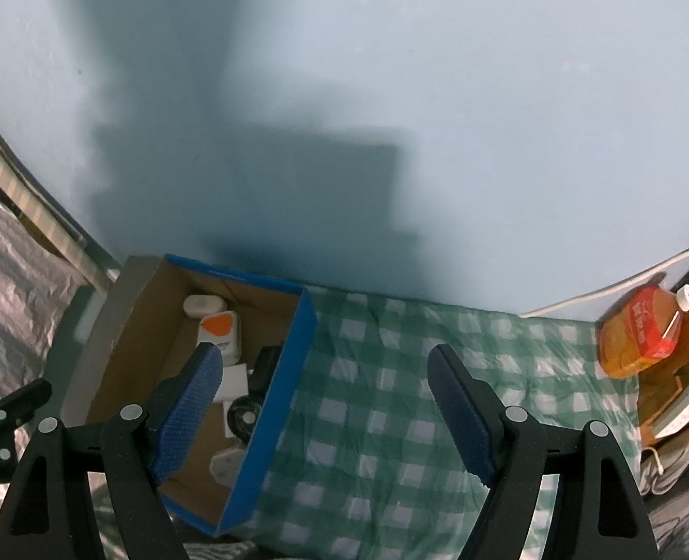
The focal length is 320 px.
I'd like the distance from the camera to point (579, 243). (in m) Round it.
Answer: 0.30 metres
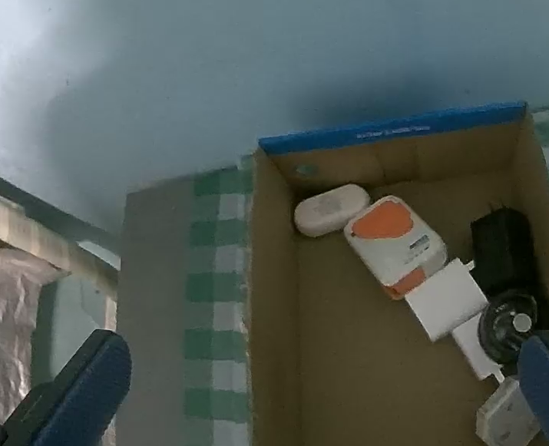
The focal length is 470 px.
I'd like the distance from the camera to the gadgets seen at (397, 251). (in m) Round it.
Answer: 0.42 metres
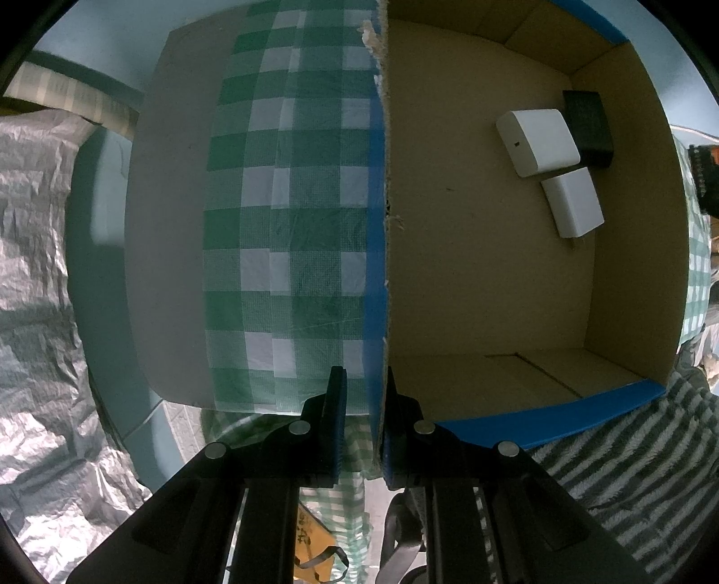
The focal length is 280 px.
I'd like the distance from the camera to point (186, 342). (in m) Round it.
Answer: 0.19 metres
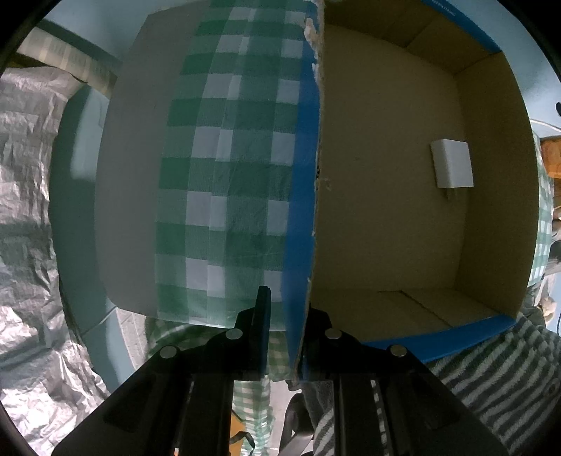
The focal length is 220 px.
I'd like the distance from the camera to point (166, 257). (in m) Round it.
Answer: 0.18 metres
